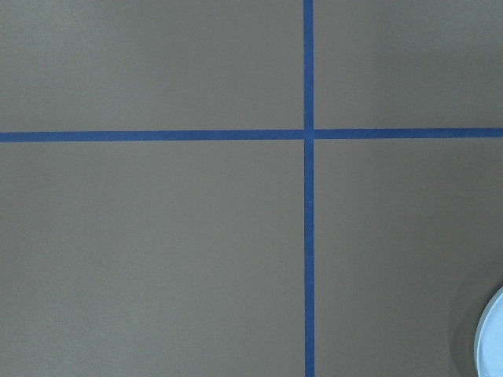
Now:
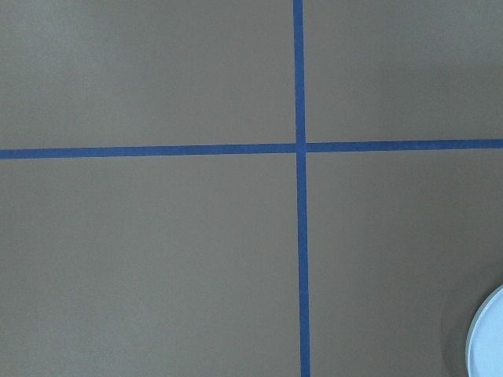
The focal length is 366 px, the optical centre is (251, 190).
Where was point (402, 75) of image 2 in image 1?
[414, 60]
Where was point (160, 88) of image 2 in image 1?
[163, 70]
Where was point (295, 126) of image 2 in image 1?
[303, 112]
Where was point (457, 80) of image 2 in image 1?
[471, 66]
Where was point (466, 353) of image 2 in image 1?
[475, 348]
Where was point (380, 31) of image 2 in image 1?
[392, 14]
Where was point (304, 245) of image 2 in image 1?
[310, 235]
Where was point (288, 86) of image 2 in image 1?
[296, 70]
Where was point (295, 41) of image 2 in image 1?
[305, 22]
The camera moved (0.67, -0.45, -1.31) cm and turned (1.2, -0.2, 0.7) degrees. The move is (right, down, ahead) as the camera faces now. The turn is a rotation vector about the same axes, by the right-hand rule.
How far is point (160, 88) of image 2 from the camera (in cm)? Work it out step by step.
In image 1: (163, 70)
Lens distortion: small
With the camera's turn undone = (163, 70) rotated by (-1.2, 0.2, -0.7) degrees = (164, 80)
Disparity in y = 80 − 88 = -8 px, too small to triangulate
Depth ≈ 38.3 cm
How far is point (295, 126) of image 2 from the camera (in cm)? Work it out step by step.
In image 1: (303, 112)
Lens distortion: small
With the camera's turn undone = (303, 112) rotated by (-1.2, 0.2, -0.7) degrees = (303, 119)
Disparity in x = 303 − 295 = 8 px, too small to triangulate
Depth ≈ 38.2 cm
